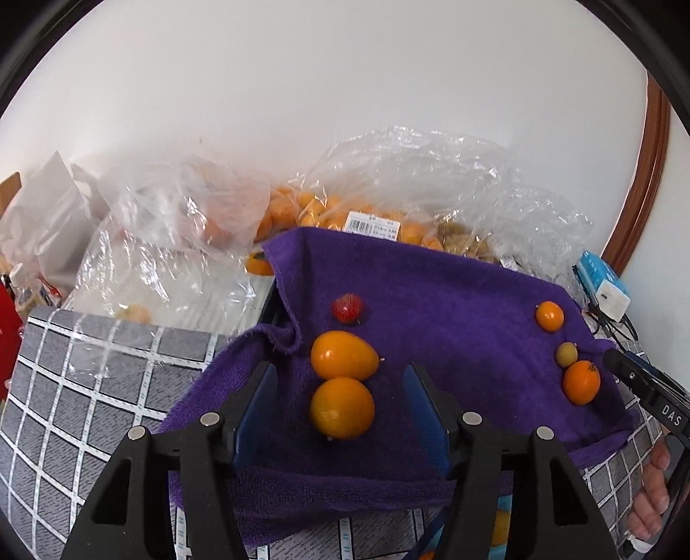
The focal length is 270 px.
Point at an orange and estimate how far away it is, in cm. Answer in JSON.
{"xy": [341, 409], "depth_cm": 12.1}
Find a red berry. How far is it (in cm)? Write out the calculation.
Pixel: (348, 306)
Edge pixels: (337, 319), (359, 296)
Size in pixels = sqrt((359 - 337)^2 + (319 - 296)^2) = 32 px
Real size ≈ 2.3 cm
Distance from the camera = focal length * real size / size in pixels = 270 * 2.3 / 32 = 19.4 cm
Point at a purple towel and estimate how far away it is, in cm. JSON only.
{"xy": [456, 315], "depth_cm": 22.4}
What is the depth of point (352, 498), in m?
0.09
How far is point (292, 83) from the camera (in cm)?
24.9
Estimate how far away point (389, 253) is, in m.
0.24
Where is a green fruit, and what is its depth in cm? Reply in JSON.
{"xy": [564, 350], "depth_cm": 18.8}
